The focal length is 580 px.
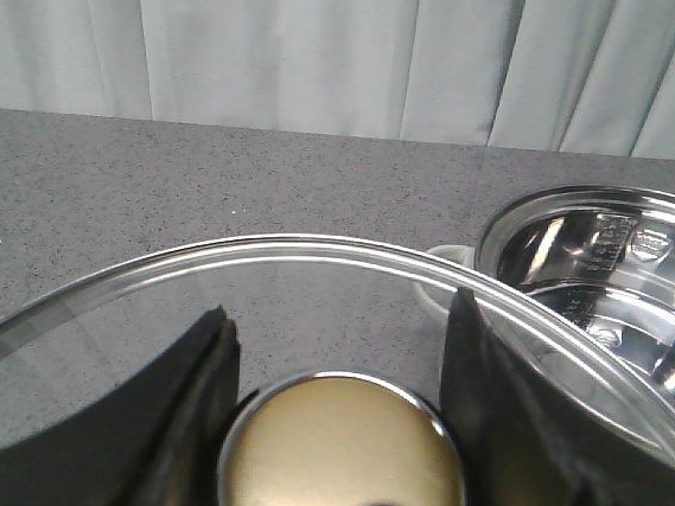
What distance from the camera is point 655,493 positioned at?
0.07m

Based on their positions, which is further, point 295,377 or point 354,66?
point 354,66

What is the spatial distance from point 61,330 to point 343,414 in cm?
10.7

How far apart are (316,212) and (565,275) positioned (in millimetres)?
267

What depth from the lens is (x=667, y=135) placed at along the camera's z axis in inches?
28.90

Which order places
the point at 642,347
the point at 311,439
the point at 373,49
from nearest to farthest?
the point at 311,439 → the point at 642,347 → the point at 373,49

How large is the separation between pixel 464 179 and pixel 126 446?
25.57 inches

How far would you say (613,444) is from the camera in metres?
0.08

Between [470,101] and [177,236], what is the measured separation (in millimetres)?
388

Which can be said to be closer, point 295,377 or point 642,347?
point 295,377

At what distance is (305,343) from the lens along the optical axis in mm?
478

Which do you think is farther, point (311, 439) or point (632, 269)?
point (632, 269)

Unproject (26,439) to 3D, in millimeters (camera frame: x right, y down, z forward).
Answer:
(-38, 23, 74)

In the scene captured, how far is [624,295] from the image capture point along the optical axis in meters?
0.46

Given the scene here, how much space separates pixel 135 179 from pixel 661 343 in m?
0.53

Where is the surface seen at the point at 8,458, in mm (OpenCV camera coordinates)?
(-38, 23, 69)

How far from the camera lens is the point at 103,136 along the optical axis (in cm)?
71.4

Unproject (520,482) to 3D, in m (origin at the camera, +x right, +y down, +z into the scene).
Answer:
(0.026, 0.033, 0.086)

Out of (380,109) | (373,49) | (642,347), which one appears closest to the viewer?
(642,347)

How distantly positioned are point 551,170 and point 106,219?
20.35 inches

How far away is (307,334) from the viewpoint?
1.583 feet

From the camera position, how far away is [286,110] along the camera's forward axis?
2.428 ft

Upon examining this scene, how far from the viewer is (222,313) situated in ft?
0.38
